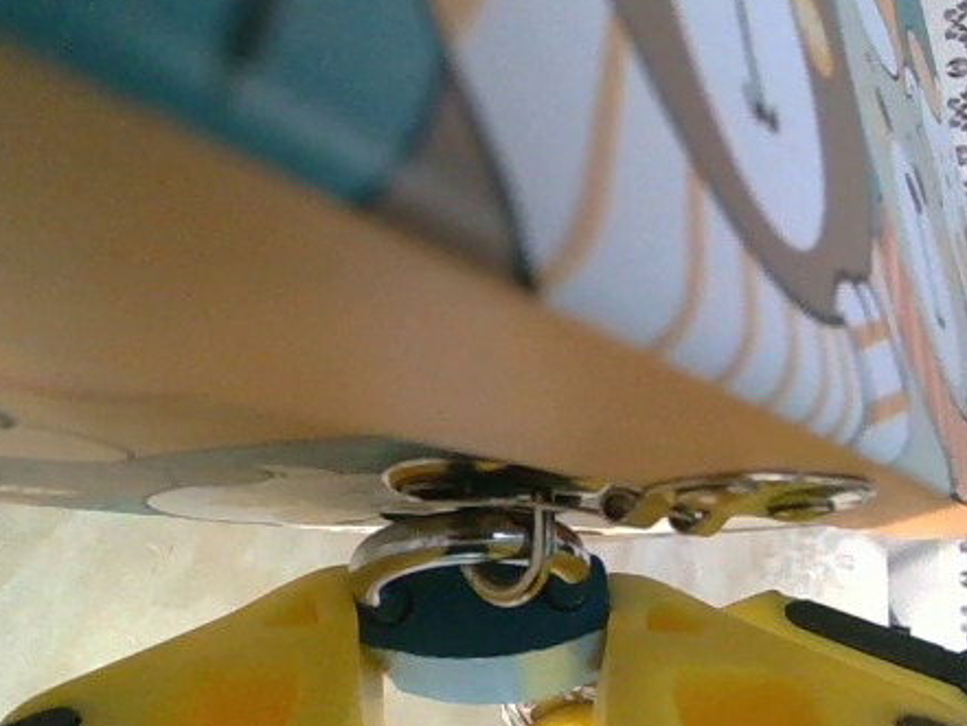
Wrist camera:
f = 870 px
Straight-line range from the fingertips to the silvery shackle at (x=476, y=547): 0.02 metres.
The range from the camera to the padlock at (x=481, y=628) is 0.08 metres.
